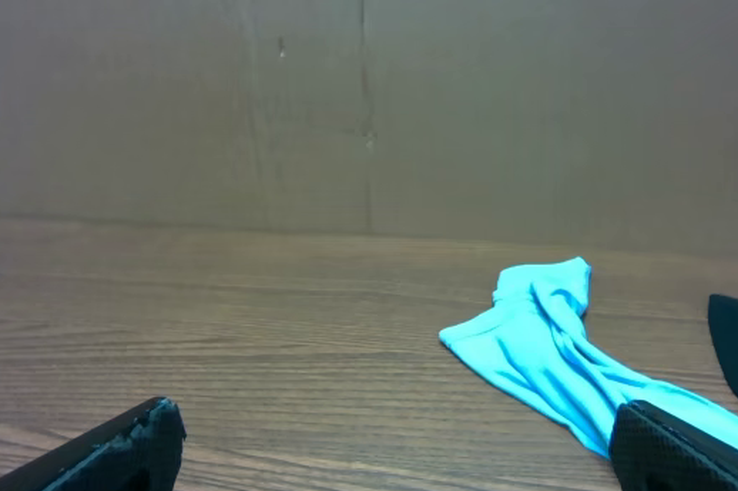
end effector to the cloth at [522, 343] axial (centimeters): 25
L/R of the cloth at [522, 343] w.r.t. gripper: right
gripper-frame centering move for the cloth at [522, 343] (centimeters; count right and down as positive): (10, 16)
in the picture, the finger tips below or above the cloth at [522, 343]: below
